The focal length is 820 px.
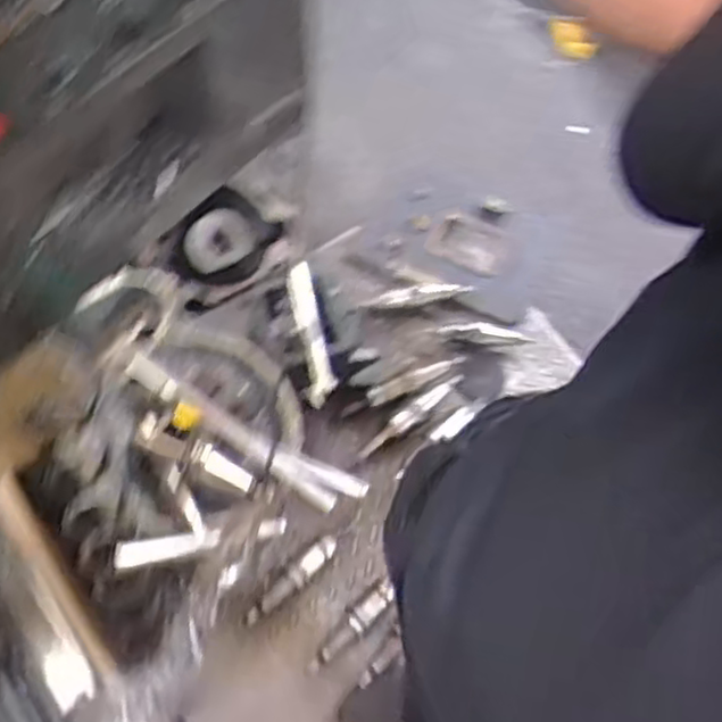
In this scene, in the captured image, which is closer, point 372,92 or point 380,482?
point 380,482

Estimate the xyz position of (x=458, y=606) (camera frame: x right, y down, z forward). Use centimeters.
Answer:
(5.8, 14.6, 49.4)

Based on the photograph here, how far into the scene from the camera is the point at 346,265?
156.1cm

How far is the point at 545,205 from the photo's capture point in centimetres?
211.9

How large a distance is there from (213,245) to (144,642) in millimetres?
791

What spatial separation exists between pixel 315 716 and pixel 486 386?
0.631 meters

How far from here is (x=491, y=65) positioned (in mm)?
2027

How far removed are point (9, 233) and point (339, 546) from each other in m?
0.841

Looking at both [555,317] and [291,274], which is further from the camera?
[555,317]

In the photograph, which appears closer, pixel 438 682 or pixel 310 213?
pixel 438 682

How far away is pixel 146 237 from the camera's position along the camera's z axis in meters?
0.805

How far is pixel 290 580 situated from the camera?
4.462 feet

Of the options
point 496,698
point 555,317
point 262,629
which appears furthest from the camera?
point 555,317

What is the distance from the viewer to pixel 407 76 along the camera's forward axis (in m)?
1.983

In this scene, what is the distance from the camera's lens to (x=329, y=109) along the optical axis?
6.403 feet

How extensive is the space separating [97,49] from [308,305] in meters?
0.811

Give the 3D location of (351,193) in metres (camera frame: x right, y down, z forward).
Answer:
(-0.024, -0.416, 2.054)

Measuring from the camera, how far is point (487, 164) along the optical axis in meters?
2.122

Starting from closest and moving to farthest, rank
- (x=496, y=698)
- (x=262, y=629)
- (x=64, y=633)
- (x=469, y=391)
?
(x=496, y=698), (x=64, y=633), (x=262, y=629), (x=469, y=391)

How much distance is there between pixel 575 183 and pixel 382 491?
1.073 m

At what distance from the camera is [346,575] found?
4.493 ft

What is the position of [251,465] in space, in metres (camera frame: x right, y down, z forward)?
(-0.145, 0.139, 1.089)

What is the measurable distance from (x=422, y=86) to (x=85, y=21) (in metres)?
1.558
